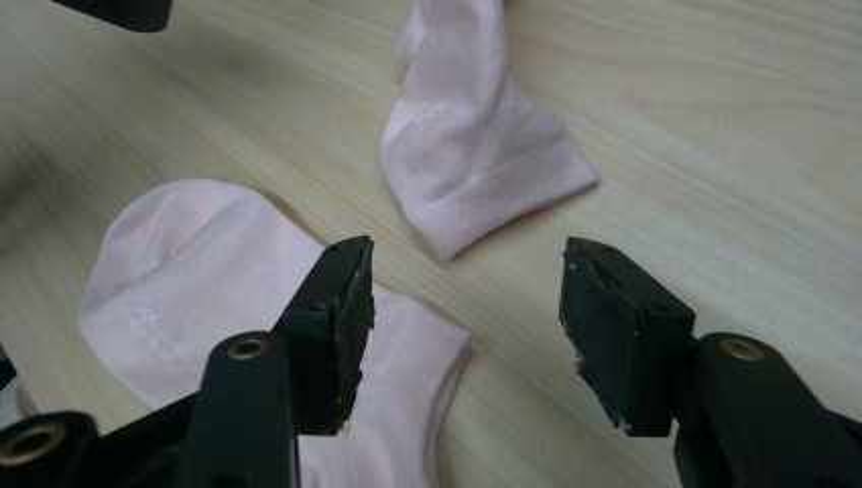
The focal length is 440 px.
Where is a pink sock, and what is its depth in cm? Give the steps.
Position in the image: (482, 161)
Opposite edges: (383, 160), (516, 86)
Size in the image = √((516 - 383)² + (160 - 86)²) = 152 px
Real size ≈ 5.9 cm
Depth = focal length · real size / size in the image = 440 · 5.9 / 152 = 17.1 cm
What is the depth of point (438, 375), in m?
0.149
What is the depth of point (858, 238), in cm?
13.3
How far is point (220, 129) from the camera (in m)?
0.216
